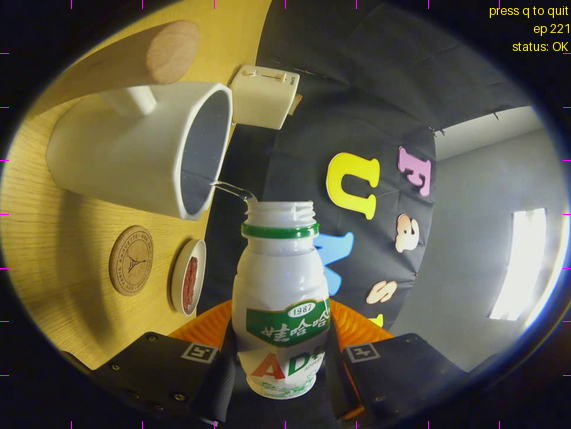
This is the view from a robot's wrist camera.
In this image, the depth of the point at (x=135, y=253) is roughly seven inches.
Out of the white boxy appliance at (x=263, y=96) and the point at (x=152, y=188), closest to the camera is the point at (x=152, y=188).
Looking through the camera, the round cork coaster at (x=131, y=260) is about six inches away.
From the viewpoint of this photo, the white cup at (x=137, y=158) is two inches away.
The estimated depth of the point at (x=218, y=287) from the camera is twenty-nine inches.
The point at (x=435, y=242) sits fifty-six inches from the camera.
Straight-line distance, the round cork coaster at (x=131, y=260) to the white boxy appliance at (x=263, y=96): seventeen inches.
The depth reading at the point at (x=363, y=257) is thirty-six inches.
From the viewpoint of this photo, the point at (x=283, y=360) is three inches away.
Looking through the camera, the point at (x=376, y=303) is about thirty-seven inches away.
